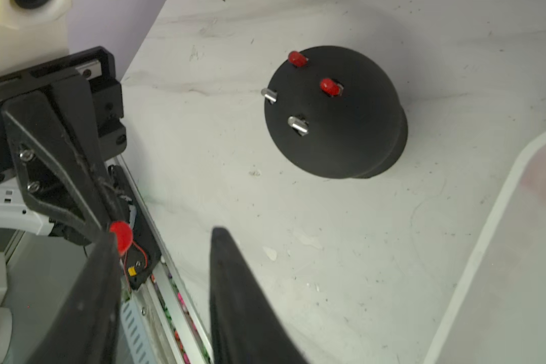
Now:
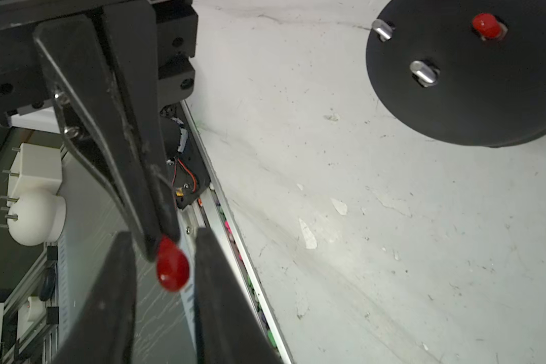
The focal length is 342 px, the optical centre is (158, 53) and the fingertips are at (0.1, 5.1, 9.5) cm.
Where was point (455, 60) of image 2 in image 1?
[317, 113]
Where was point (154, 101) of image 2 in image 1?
[97, 152]
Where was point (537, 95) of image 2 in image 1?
[372, 132]
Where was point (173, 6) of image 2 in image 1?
[102, 80]
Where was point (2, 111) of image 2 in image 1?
out of view
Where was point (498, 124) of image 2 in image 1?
[356, 158]
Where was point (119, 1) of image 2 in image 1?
[63, 78]
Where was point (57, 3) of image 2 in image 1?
[17, 86]
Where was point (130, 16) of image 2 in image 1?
[72, 87]
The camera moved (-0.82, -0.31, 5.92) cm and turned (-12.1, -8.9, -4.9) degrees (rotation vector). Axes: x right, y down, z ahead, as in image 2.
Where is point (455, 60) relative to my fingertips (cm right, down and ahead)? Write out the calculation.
Same point in image 1: (317, 113)
Lens distortion: small
Corrected for the turn = (317, 113) rotated by (12.1, 8.9, 4.9) degrees = (380, 59)
Shift in x = 380 - 455 = -75 px
Pixels from centre = 380 - 158 = 222 px
Depth = (focal length * move right - pixels from centre * move ahead) / shift = (342 * (-0.82) - 222 * 5.92) / (-75) = (-280.44 - 1314.24) / (-75) = -1594.68 / (-75) = 21.3 cm
Right of the camera = (x - centre x) * depth / focal length = (455 - 158) * 21.3 / 342 = 18.5 cm
Down from the camera = (y - centre y) * depth / focal length = (60 - 53) * 21.3 / 342 = 0.4 cm
From the fingertips = (right, down, depth) - fingertips = (18.5, 0.4, 21.3) - (0.1, 5.1, 9.5) = (18.4, -4.7, 11.8) cm
Is that point where the fingertips would close? no
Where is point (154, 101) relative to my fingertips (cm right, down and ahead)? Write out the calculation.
Same point in image 1: (97, 152)
Lens distortion: small, but non-square pixels can throw off triangulation
Depth ~ 11.9 cm
Right of the camera = (x - centre x) * depth / focal length = (154 - 158) * 11.9 / 342 = -0.1 cm
Down from the camera = (y - centre y) * depth / focal length = (101 - 53) * 11.9 / 342 = 1.7 cm
From the fingertips = (right, down, depth) - fingertips = (-0.1, 1.7, 11.9) - (0.1, 5.1, 9.5) = (-0.2, -3.4, 2.4) cm
Is that point where the fingertips would close? no
